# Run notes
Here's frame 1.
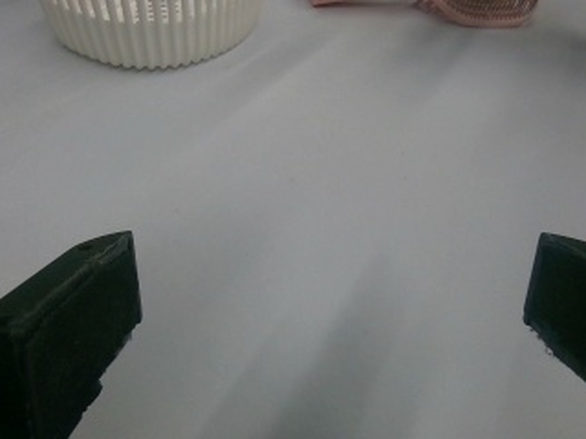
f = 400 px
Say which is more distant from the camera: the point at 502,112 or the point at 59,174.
the point at 502,112

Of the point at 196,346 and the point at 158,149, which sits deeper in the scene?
the point at 158,149

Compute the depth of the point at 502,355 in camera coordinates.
16.5 cm

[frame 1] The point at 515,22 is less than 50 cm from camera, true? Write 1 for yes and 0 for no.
1

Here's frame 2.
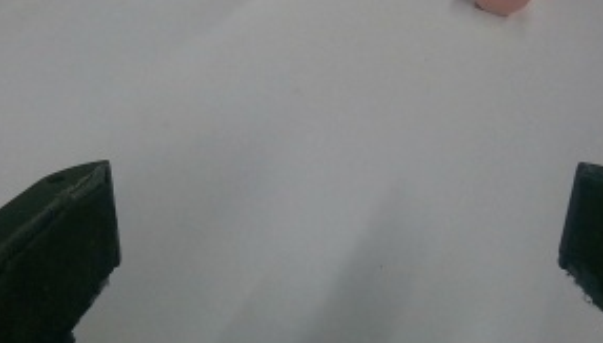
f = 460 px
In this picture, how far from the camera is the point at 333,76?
21.8 cm

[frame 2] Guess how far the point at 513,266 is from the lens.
17.4 cm

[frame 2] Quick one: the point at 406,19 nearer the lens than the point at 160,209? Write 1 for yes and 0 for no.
0

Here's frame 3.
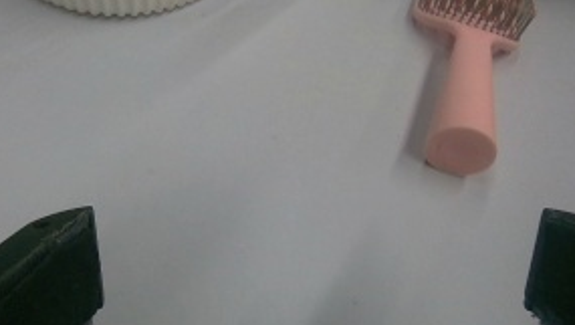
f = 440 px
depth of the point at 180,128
20.9 cm

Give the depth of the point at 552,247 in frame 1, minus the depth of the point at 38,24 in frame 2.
-13.1 cm

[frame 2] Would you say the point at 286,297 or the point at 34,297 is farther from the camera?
the point at 286,297

